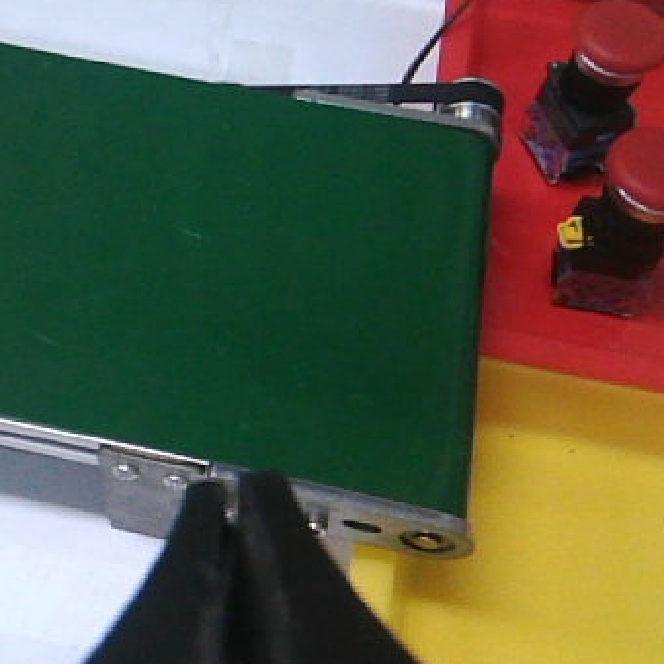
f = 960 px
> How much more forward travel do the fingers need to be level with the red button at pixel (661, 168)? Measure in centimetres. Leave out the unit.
24
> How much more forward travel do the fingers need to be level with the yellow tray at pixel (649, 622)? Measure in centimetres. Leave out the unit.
18
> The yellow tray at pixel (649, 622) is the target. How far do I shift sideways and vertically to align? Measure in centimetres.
right by 14 / down by 15
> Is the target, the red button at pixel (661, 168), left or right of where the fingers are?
right
